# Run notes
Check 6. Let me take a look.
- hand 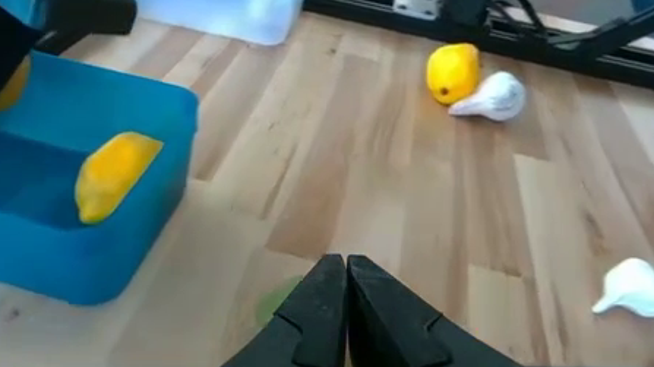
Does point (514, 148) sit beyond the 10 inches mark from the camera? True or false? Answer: True
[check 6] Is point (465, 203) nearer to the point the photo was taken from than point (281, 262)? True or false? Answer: False
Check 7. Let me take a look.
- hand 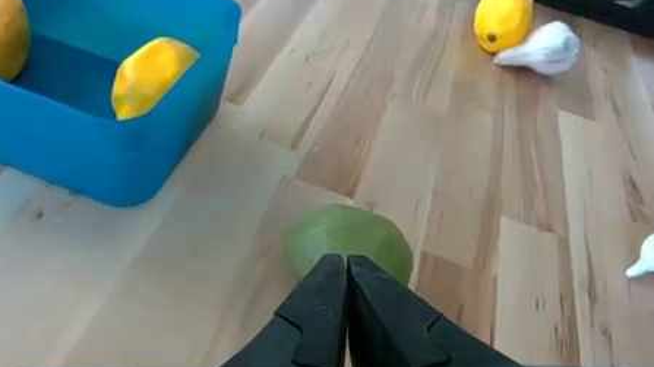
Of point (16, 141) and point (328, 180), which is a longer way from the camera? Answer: Point (328, 180)
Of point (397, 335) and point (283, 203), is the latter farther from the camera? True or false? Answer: True
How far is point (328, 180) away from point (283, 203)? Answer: 1.4 inches
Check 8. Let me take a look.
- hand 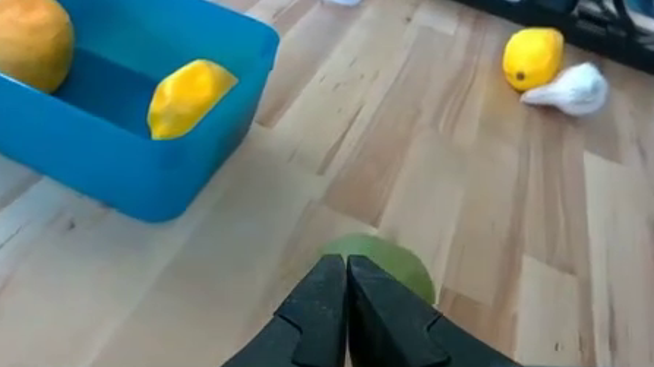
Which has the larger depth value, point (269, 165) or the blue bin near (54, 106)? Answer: Point (269, 165)
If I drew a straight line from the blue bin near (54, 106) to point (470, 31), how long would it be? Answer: 16.5 inches
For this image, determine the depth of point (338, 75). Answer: 15.3 inches
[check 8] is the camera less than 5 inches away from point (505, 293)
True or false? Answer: False
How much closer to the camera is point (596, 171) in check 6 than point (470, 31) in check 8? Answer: 3.5 inches
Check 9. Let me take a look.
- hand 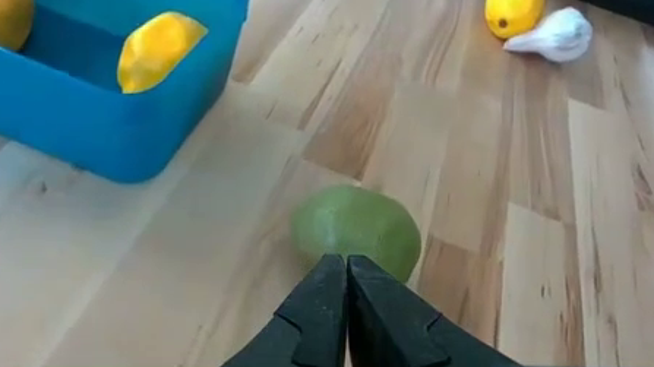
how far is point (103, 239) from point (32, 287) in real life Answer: 1.4 inches
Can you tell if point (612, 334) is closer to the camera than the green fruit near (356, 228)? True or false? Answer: False
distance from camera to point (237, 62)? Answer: 12.7 inches
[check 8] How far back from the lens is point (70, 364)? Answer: 7.4 inches
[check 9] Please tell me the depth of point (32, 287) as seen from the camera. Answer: 7.6 inches
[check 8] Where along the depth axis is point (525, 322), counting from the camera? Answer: 10.2 inches
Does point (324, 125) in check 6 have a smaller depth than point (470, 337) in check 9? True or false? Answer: False
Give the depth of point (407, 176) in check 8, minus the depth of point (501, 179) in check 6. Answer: -2.3 inches
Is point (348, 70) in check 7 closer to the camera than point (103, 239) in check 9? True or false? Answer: False
